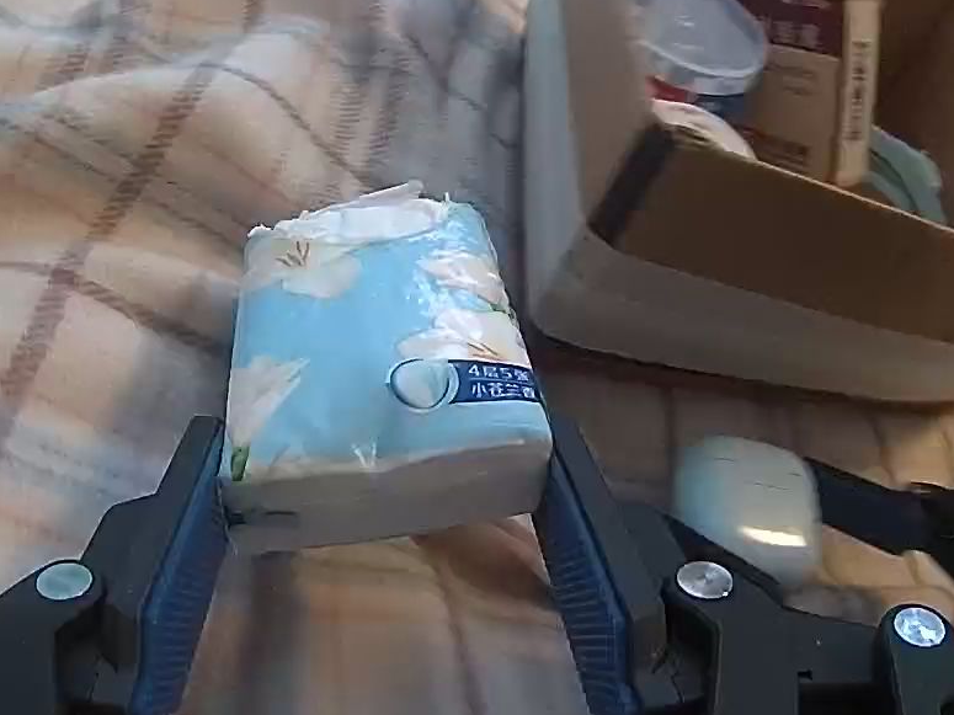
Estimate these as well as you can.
Compared to the pale cloth near (909, 177), does the light-blue tissue pack lie to the left or the right in this wrist-camera image? left
Which horizontal direction does the cardboard box near (728, 291) take toward the pale cloth near (909, 177) in this image, right or left? right
Imagine the robot picked up the light-blue tissue pack and placed it at the pale cloth near (909, 177). Would it have moved the object closer to the camera or farther from the camera? farther
Can you tell whether the cardboard box near (728, 291) is farther from the camera or closer to it than the light-blue tissue pack? farther
Is the light-blue tissue pack less than 6 cm wide from edge to edge? yes
Is the light-blue tissue pack down or up from the pale cloth near (909, 177), going by the image? down
